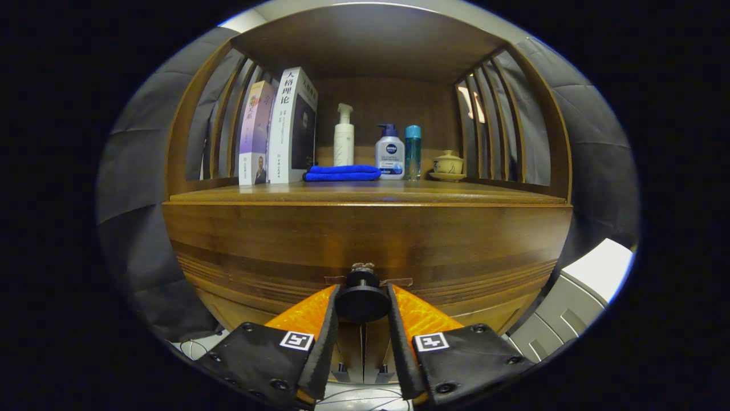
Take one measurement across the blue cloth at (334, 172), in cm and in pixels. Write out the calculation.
Real size ≈ 13.4 cm
Edges: (304, 173), (380, 172)
Apparent size = √((380 - 304)² + (173 - 172)²) = 76 px
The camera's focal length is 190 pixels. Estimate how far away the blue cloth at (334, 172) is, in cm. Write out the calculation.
Depth = focal length · real size / apparent size = 190 · 13.4 / 76 = 33.5 cm
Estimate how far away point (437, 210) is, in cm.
13.4
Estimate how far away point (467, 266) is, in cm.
14.7
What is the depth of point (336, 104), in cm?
43.0
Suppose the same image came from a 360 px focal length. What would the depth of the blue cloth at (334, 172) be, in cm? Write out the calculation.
Depth = focal length · real size / apparent size = 360 · 13.4 / 76 = 63.5 cm
